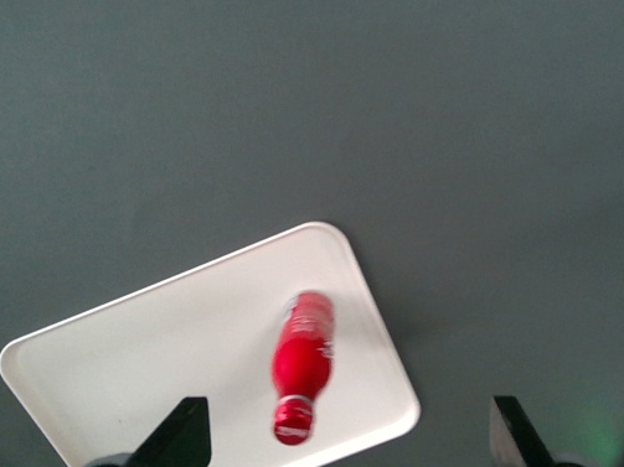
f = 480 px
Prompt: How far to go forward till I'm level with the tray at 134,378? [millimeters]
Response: 312

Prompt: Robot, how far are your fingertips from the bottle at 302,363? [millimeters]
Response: 190

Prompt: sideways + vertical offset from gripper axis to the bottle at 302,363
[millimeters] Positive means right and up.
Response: -43, -56

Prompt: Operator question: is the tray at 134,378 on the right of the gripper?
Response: No

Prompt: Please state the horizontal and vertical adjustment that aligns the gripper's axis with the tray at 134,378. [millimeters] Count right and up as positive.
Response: -236, -127

